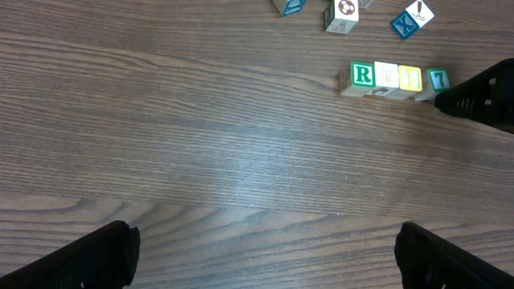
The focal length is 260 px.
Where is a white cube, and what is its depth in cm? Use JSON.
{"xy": [341, 12], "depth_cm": 30.6}
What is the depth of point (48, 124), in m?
0.257
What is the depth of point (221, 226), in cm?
26.9
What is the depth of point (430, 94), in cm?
31.5
